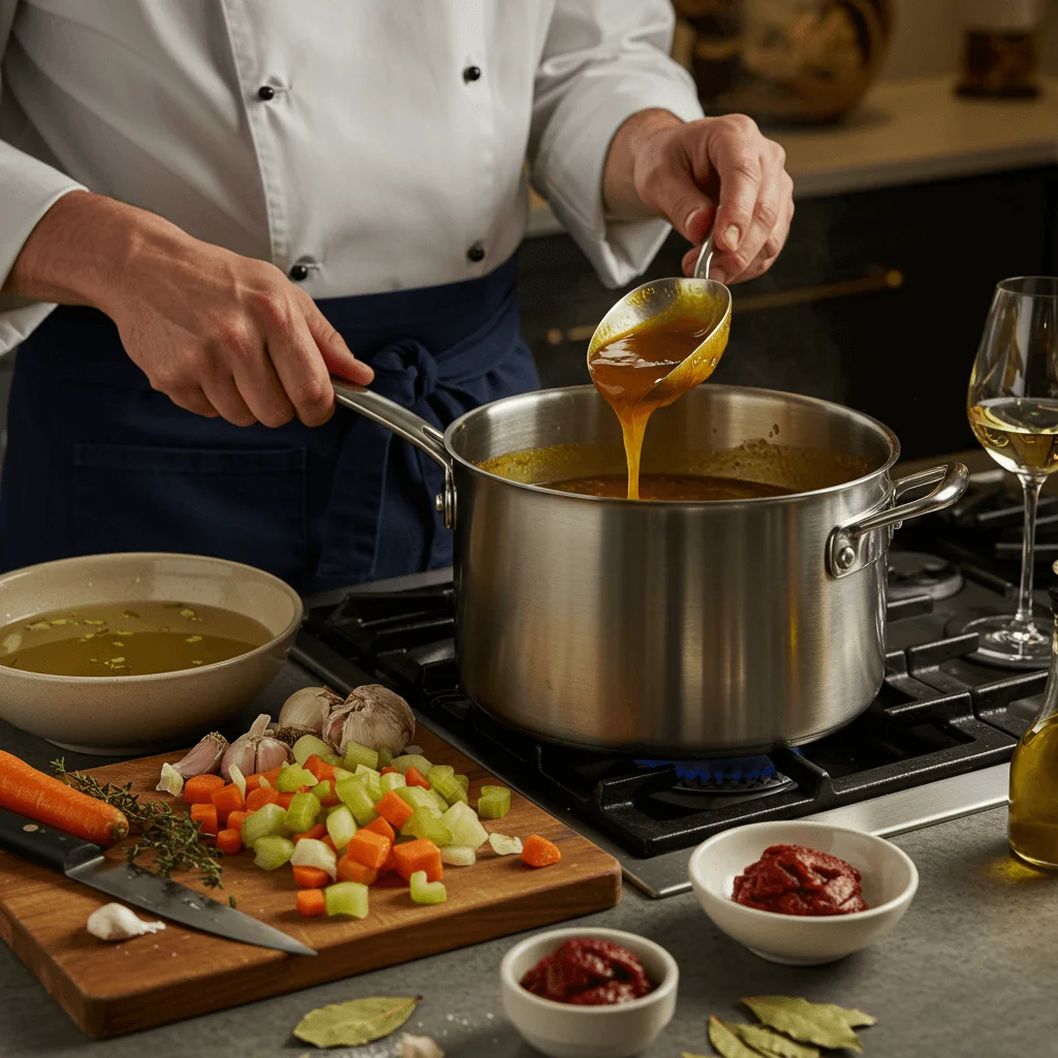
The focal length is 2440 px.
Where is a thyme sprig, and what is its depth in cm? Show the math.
Pixel: (153, 830)
Endpoints: (52, 761), (223, 887)
Span in the image = √((223 - 52)² + (887 - 761)²) = 212 px
Real span ≈ 10.4 cm
Depth = focal length × real span / span in the image = 2440 × 10.4 / 212 = 119.7 cm
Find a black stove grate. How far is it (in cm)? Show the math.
Pixel: (659, 800)
Endpoints: (300, 652), (1008, 747)
Span in the image = √((1008 - 300)² + (747 - 652)²) = 714 px
Real span ≈ 39.0 cm
Depth = focal length × real span / span in the image = 2440 × 39.0 / 714 = 133.3 cm
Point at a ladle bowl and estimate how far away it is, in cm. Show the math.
Pixel: (659, 304)
Endpoints: (587, 356), (729, 300)
Span in the image = √((729 - 587)² + (356 - 300)²) = 153 px
Real span ≈ 9.3 cm
Depth = focal length × real span / span in the image = 2440 × 9.3 / 153 = 148.3 cm
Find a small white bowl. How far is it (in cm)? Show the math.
Pixel: (799, 930)
Endpoints: (691, 885), (911, 896)
Span in the image = √((911 - 691)² + (896 - 885)²) = 220 px
Real span ≈ 10.2 cm
Depth = focal length × real span / span in the image = 2440 × 10.2 / 220 = 113.1 cm
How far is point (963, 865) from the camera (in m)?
1.202
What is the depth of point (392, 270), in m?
1.662
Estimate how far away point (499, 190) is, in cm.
171.4
